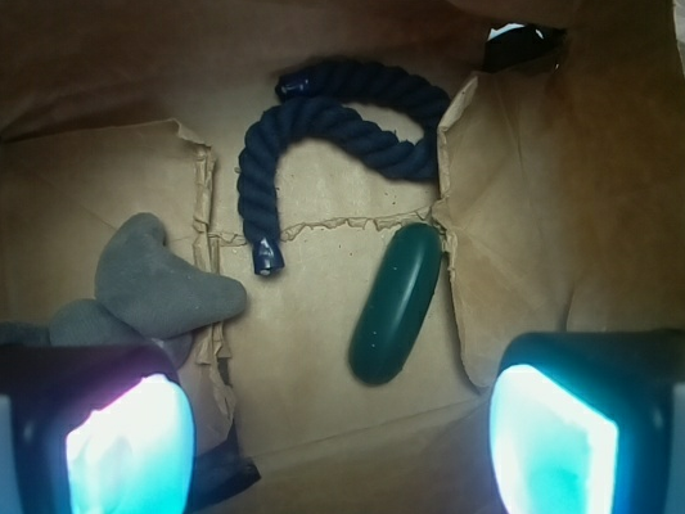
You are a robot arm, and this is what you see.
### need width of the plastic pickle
Close to 2.5cm.

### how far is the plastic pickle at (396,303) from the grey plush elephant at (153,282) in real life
Roughly 9.5cm.

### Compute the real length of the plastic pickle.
around 7.4cm

